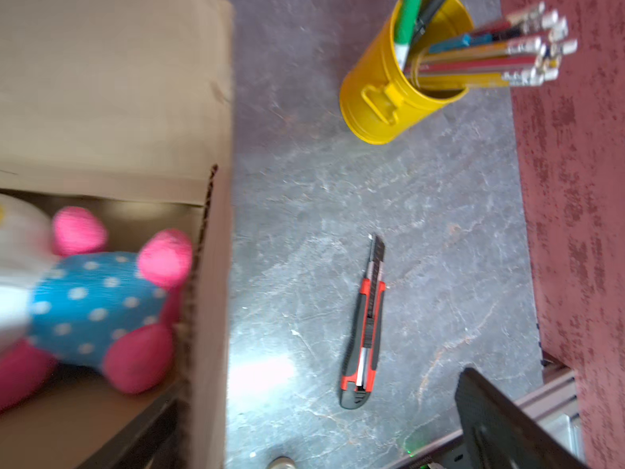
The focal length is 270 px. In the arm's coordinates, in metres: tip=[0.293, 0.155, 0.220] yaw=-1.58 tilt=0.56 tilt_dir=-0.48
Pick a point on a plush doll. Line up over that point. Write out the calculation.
Plush doll: at (50, 302)
Going straight down, the gripper lands at: (271, 287)
Gap right in the picture ≈ -0.146 m
Gap up in the picture ≈ 0.012 m (measured in the arm's xy plane; from this camera angle, the point appears below the landing spot)
Picture right, in the arm's axes = (cos(yaw), sin(yaw)) = (cos(-1.58), sin(-1.58)) = (-0.009, -1.000)
Picture up, in the arm's axes = (-sin(yaw), cos(yaw)) = (1.000, -0.009)
Move = gap right × picture right + gap up × picture up = -0.146 × (-0.009, -1.000) + 0.012 × (1.000, -0.009) = (0.013, 0.146) m
Target = tip + move = (0.293, 0.155) + (0.013, 0.146) = (0.306, 0.301) m
Length of the move = √(0.013² + 0.146²) = 0.147 m
Already lined up (within 0.02 m)? 0.147 ≥ 0.02, so no
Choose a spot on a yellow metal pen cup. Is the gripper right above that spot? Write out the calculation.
Yellow metal pen cup: at (383, 105)
Going straight down, the gripper lands at: (271, 287)
Gap right in the picture ≈ 0.097 m
Gap up in the picture ≈ 0.167 m
Picture right, in the arm's axes = (cos(yaw), sin(yaw)) = (cos(-1.58), sin(-1.58)) = (-0.009, -1.000)
Picture up, in the arm's axes = (-sin(yaw), cos(yaw)) = (1.000, -0.009)
Move = gap right × picture right + gap up × picture up = 0.097 × (-0.009, -1.000) + 0.167 × (1.000, -0.009) = (0.166, -0.099) m
Target = tip + move = (0.293, 0.155) + (0.166, -0.099) = (0.459, 0.056) m
Length of the move = √(0.166² + (-0.099)²) = 0.193 m
Lined up (within 0.02 m)? 0.193 ≥ 0.02, so no
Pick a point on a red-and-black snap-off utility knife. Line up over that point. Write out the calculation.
Red-and-black snap-off utility knife: at (357, 383)
Going straight down, the gripper lands at: (271, 287)
Gap right in the picture ≈ 0.097 m
Gap up in the picture ≈ -0.107 m
Picture right, in the arm's axes = (cos(yaw), sin(yaw)) = (cos(-1.58), sin(-1.58)) = (-0.009, -1.000)
Picture up, in the arm's axes = (-sin(yaw), cos(yaw)) = (1.000, -0.009)
Move = gap right × picture right + gap up × picture up = 0.097 × (-0.009, -1.000) + (-0.107) × (1.000, -0.009) = (-0.108, -0.096) m
Target = tip + move = (0.293, 0.155) + (-0.108, -0.096) = (0.185, 0.059) m
Length of the move = √((-0.108)² + (-0.096)²) = 0.144 m
Already lined up (within 0.02 m)? 0.144 ≥ 0.02, so no
